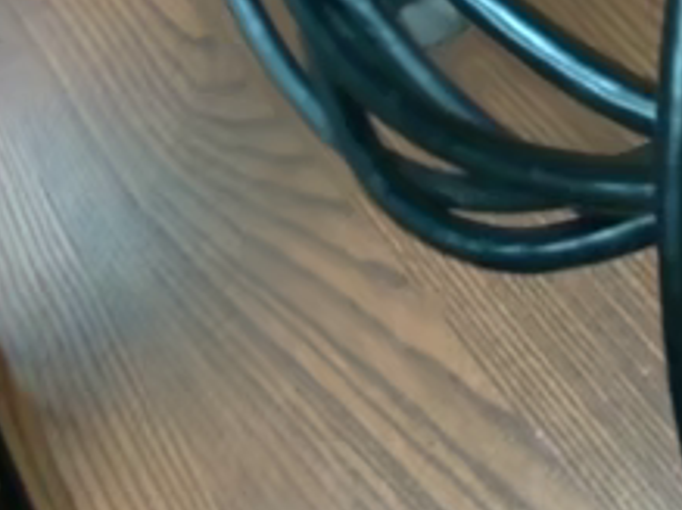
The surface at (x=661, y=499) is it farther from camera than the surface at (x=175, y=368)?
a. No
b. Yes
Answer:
a. No
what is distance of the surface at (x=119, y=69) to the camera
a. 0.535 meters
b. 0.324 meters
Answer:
a. 0.535 meters
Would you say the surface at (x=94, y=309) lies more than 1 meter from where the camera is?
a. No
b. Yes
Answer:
a. No
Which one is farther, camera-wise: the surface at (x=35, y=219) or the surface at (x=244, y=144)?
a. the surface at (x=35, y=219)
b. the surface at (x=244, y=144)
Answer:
a. the surface at (x=35, y=219)
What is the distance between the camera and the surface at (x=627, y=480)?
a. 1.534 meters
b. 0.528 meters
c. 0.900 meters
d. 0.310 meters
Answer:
d. 0.310 meters
